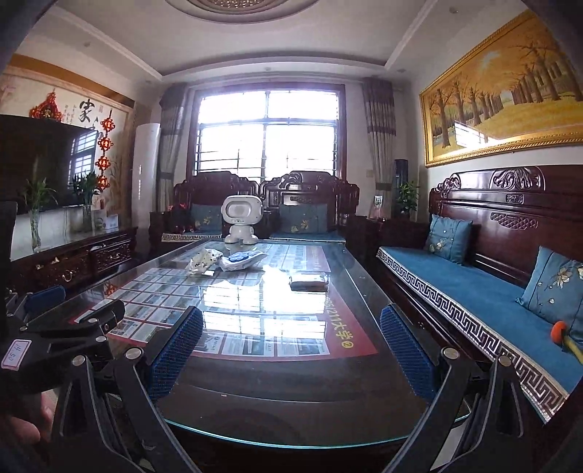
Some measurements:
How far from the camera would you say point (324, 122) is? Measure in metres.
It's about 2.438 m away.
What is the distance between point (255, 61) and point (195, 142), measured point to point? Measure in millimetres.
Around 1283 mm, point to point.
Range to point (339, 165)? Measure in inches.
Somewhere near 97.0 in.
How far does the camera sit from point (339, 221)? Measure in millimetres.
The depth is 2400 mm.
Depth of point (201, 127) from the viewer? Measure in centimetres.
250.3 cm.
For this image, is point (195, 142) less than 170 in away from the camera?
Yes
